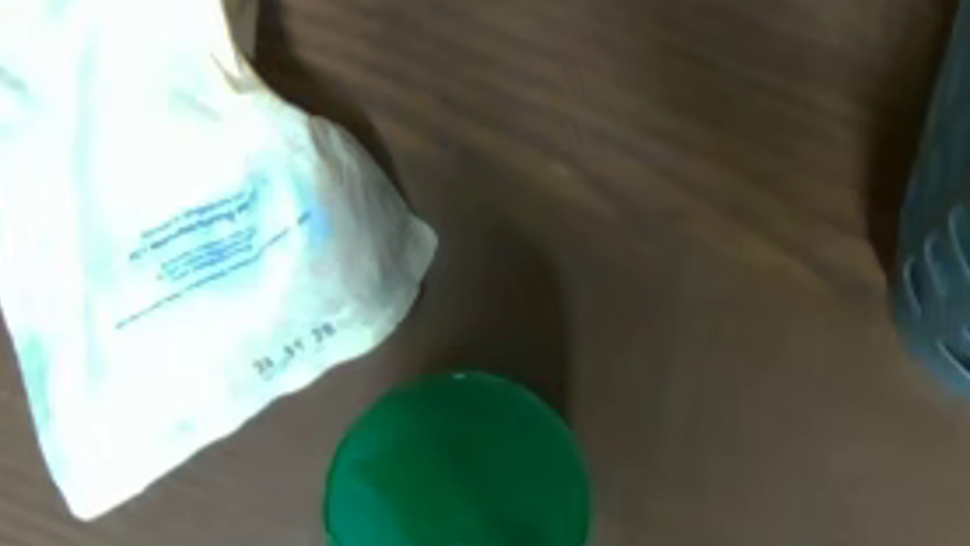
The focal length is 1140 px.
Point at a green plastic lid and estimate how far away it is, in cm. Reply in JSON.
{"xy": [456, 477], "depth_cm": 27.7}
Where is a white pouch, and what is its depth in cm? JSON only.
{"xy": [204, 243], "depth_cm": 32.9}
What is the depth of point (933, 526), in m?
0.372
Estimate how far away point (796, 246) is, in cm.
38.9
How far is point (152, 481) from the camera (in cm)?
34.8
